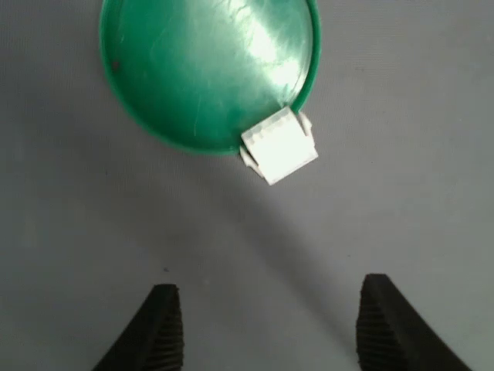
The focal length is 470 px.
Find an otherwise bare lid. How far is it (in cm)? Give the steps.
Pixel: (201, 69)
Opposite edges: (106, 76), (315, 76)
Size in the image = 315 − 106 = 209 px
Physical size ≈ 8.3 cm
Distance = focal length × physical size ÷ size in the image = 470 × 8.3 ÷ 209 = 18.7 cm
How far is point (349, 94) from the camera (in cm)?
20.0
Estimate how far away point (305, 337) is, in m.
0.228
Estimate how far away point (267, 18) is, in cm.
18.7
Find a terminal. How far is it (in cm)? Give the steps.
Pixel: (279, 145)
Opposite edges: (246, 165), (311, 126)
Size in the image = √((311 − 246)² + (165 − 126)²) = 76 px
Physical size ≈ 3.0 cm
Distance = focal length × physical size ÷ size in the image = 470 × 3.0 ÷ 76 = 18.6 cm
